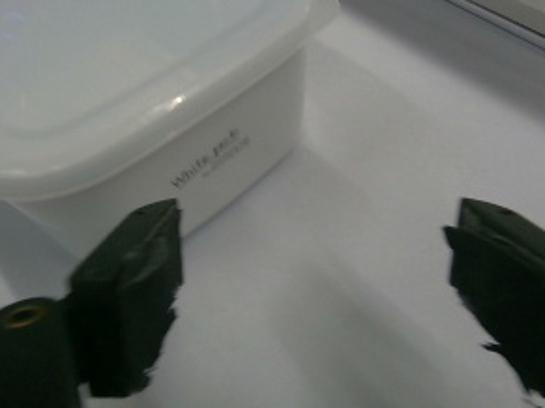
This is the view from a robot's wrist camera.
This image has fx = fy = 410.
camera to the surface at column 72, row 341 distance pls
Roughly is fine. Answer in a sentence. The surface at column 72, row 341 appears at a camera distance of 0.06 meters.
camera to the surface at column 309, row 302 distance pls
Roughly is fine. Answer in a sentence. The surface at column 309, row 302 appears at a camera distance of 0.14 meters.
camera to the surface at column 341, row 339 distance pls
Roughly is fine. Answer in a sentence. The surface at column 341, row 339 appears at a camera distance of 0.13 meters.
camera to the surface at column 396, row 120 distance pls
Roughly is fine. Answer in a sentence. The surface at column 396, row 120 appears at a camera distance of 0.18 meters.
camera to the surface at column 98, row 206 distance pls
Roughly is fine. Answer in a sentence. The surface at column 98, row 206 appears at a camera distance of 0.12 meters.
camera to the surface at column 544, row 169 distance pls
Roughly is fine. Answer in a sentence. The surface at column 544, row 169 appears at a camera distance of 0.16 meters.
